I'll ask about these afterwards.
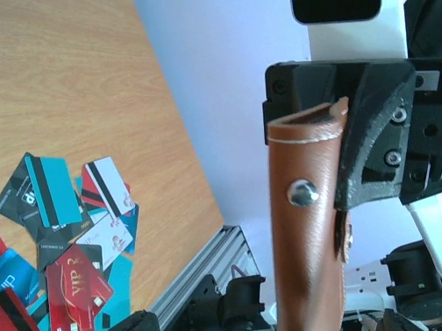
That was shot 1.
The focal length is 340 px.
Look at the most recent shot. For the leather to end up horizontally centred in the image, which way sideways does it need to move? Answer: left
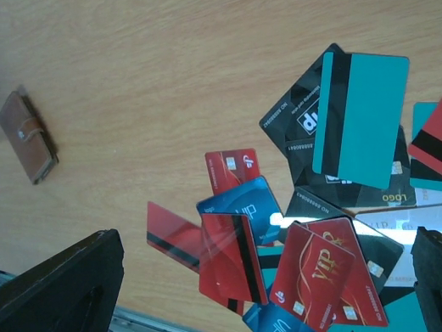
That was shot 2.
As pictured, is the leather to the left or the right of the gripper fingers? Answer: left
